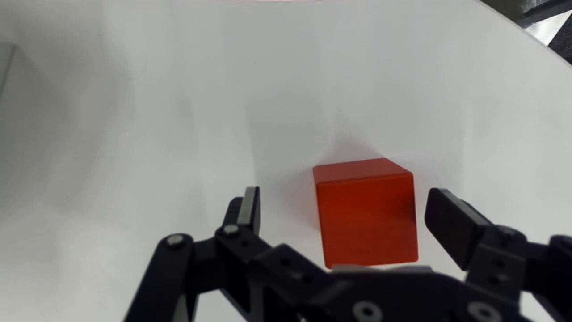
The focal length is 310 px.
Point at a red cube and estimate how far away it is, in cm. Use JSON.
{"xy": [368, 221], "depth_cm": 16.0}
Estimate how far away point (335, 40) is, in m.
0.192
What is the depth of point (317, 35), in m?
0.192
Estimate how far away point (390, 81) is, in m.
0.194
